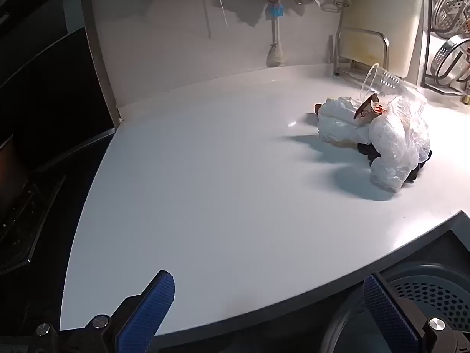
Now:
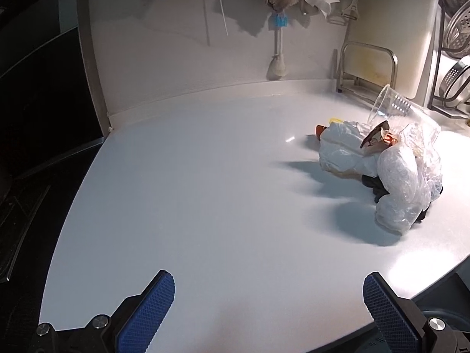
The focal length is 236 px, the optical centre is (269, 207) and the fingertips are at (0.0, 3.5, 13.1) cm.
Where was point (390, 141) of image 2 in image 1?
[380, 111]
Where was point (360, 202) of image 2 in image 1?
[357, 167]
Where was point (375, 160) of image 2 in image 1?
[367, 129]
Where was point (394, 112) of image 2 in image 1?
[388, 91]
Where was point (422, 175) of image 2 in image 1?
[410, 139]
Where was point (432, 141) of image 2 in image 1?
[419, 111]
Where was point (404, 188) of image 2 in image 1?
[393, 149]
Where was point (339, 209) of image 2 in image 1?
[337, 172]
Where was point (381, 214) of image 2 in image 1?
[374, 174]
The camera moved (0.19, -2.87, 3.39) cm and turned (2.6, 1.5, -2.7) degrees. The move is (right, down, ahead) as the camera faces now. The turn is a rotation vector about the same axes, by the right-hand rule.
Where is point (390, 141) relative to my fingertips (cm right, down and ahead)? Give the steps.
Same point in image 1: (380, 111)
Lens distortion: too large to triangulate
Depth: about 24.0 cm
Right of the camera: about 14.0 cm
Down from the camera: about -7.6 cm
Offset = (right, down, depth) - fingertips = (14.0, -7.6, 24.0) - (0.0, 3.5, 13.1) = (14.0, -11.1, 10.9) cm
Between the fingers? no
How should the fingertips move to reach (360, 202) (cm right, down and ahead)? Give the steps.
Same point in image 1: (357, 167)
Lens distortion: too large to triangulate
Depth: about 26.3 cm
Right of the camera: about 10.8 cm
Down from the camera: about -0.5 cm
Offset = (right, down, depth) - fingertips = (10.8, -0.5, 26.3) - (0.0, 3.5, 13.1) = (10.8, -4.0, 13.2) cm
Between the fingers? no
